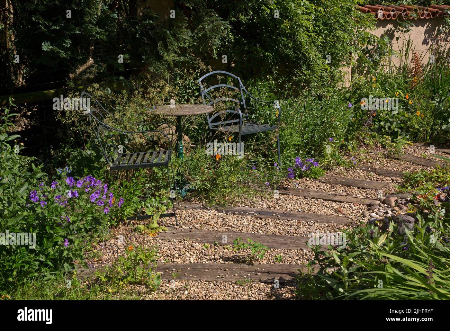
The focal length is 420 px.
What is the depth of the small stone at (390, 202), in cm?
453.9
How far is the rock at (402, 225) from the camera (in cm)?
336.9
